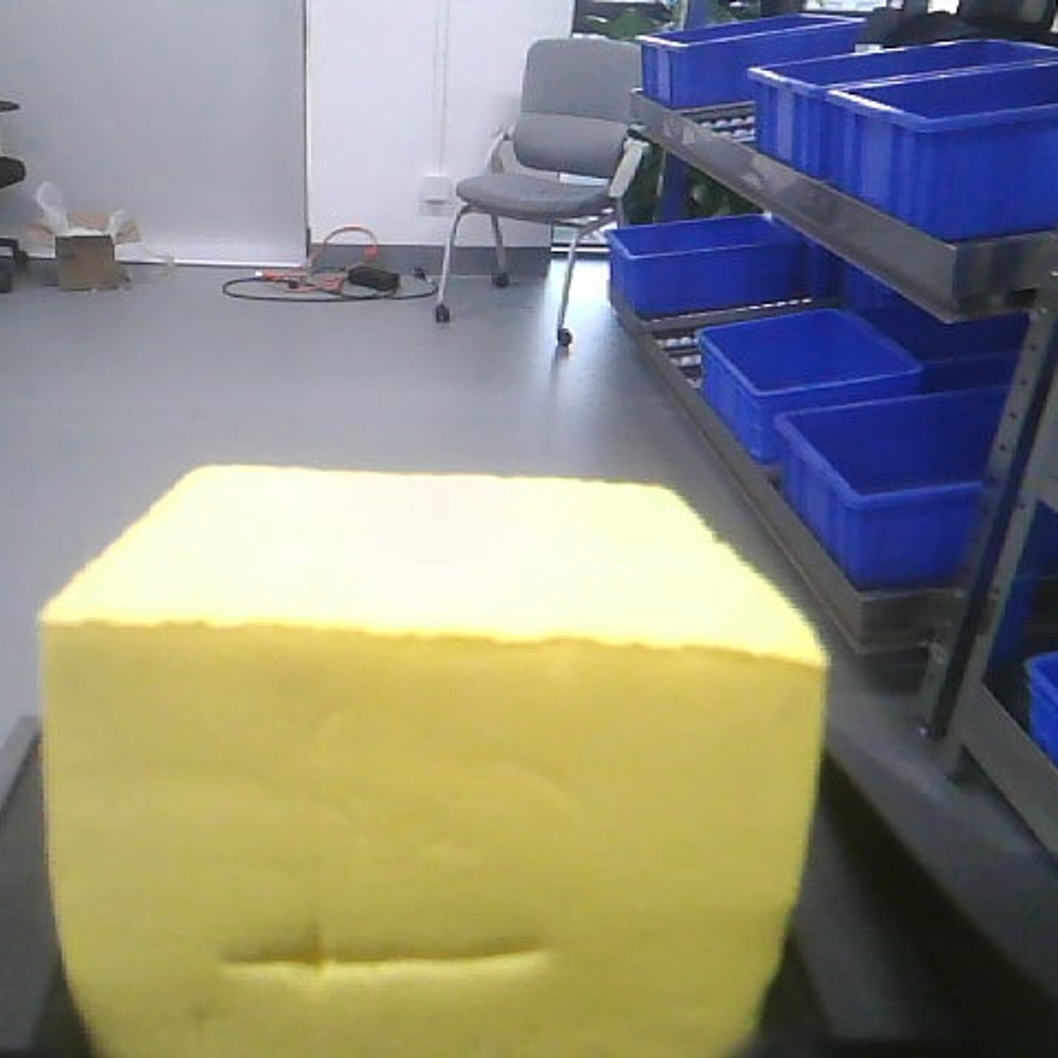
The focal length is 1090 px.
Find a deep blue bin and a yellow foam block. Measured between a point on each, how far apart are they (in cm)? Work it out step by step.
Deep blue bin: pixel (970, 153), depth: about 155.4 cm
Yellow foam block: pixel (430, 765), depth: about 7.2 cm
Difference across the image: about 93.0 cm
Depth difference = 155.4 - 7.2 = 148.2 cm
Straight-line distance = sqrt(difference across the image^2 + depth difference^2) = sqrt(93.0^2 + 148.2^2) = 175.0 cm
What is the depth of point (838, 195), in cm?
183.7
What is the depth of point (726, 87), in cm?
274.3
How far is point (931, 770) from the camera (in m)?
1.643
